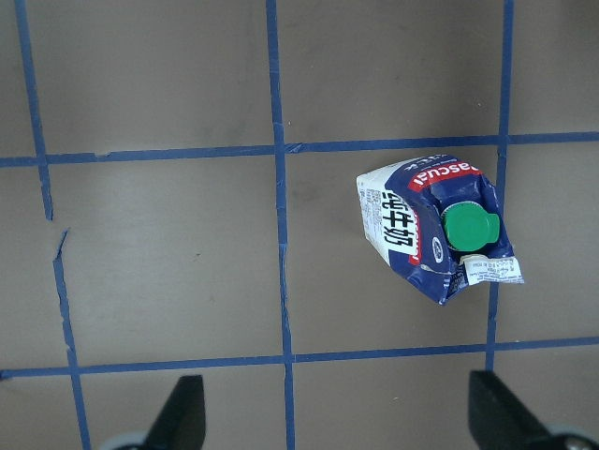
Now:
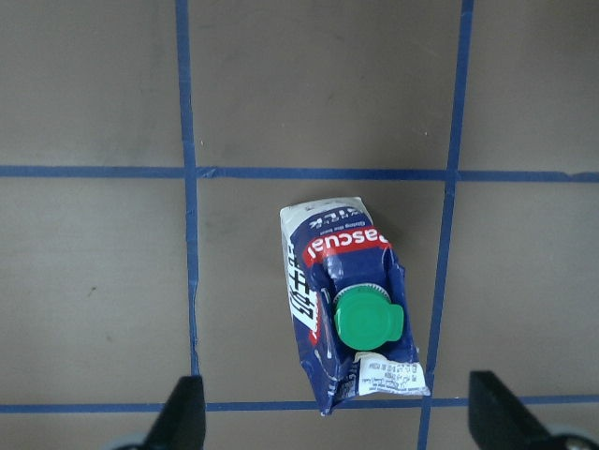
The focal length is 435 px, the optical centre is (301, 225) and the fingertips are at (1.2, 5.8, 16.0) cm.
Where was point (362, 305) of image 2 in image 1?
[466, 215]
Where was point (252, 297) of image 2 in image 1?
[334, 256]
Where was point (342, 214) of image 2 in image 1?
[432, 158]
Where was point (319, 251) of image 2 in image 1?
[425, 180]
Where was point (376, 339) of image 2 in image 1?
[479, 241]
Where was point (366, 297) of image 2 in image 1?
[468, 209]
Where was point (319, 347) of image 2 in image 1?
[425, 261]
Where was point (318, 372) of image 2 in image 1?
[428, 278]
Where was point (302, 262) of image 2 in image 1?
[408, 193]
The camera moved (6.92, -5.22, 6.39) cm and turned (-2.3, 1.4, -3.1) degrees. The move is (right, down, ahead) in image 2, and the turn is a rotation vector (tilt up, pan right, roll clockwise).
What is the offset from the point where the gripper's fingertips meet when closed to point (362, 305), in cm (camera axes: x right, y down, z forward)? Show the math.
In image 1: (466, 215)
Lens distortion: small
Corrected for the turn = (466, 215) rotated by (2.3, -1.4, 3.1) degrees = (455, 206)
Parallax in y = 206 - 305 = -99 px
Pixels from centre = 206 - 225 = -19 px
Depth = (focal length * move down - pixels from centre * move ahead) / parallax = (435 * (-5.22) - (-19) * 6.39) / (-99) = (-2270.7 - (-121.41)) / (-99) = -2149.29 / (-99) = 21.7 cm
Right of the camera = (x - centre x) * depth / focal length = (362 - 301) * 21.7 / 435 = 3.0 cm
Down from the camera = (y - centre y) * depth / focal length = (305 - 225) * 21.7 / 435 = 4.0 cm
From the fingertips = (right, down, depth) - fingertips = (3.0, 4.0, 21.7) - (1.2, 5.8, 16.0) = (1.8, -1.8, 5.7) cm
Between the fingers? no
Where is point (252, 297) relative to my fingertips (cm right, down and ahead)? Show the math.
In image 1: (334, 256)
Lens distortion: small
Corrected for the turn = (334, 256) rotated by (2.3, -1.4, 3.1) degrees = (322, 240)
Parallax in x = 322 - 252 = 70 px
Pixels from centre = 322 - 301 = 21 px
Depth = (focal length * move right - pixels from centre * move ahead) / parallax = (435 * 6.92 - 21 * 6.39) / 70 = (3010.2 - 134.19) / 70 = 2876.01 / 70 = 41.1 cm
Right of the camera = (x - centre x) * depth / focal length = (252 - 301) * 41.1 / 435 = -4.6 cm
Down from the camera = (y - centre y) * depth / focal length = (297 - 225) * 41.1 / 435 = 6.8 cm
From the fingertips = (right, down, depth) - fingertips = (-4.6, 6.8, 41.1) - (1.2, 5.8, 16.0) = (-5.8, 1.0, 25.1) cm
Between the fingers? no
